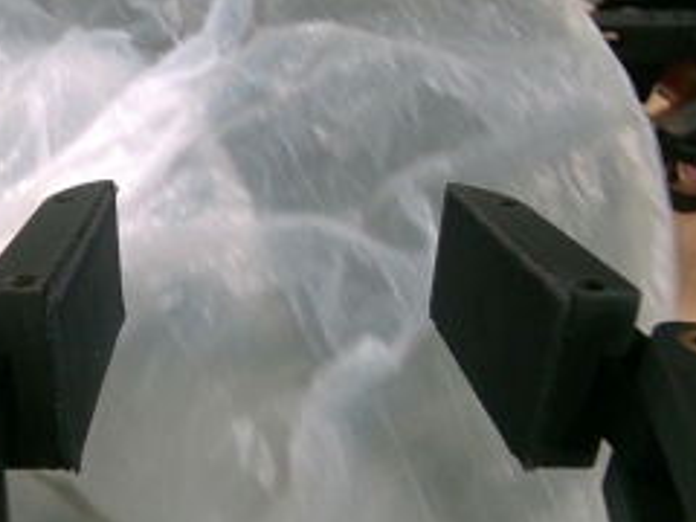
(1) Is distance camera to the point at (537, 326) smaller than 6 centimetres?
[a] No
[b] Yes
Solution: [a] No
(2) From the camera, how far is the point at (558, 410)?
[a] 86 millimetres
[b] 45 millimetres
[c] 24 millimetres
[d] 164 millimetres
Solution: [a] 86 millimetres
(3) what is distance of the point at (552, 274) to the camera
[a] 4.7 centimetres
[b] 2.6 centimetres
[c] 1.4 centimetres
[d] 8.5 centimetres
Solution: [d] 8.5 centimetres
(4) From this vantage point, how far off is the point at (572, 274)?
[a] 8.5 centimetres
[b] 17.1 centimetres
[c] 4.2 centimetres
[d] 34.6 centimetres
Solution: [a] 8.5 centimetres
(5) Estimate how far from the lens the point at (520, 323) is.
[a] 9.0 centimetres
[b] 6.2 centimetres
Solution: [a] 9.0 centimetres
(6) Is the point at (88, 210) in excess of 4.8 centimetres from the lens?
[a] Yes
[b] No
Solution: [a] Yes
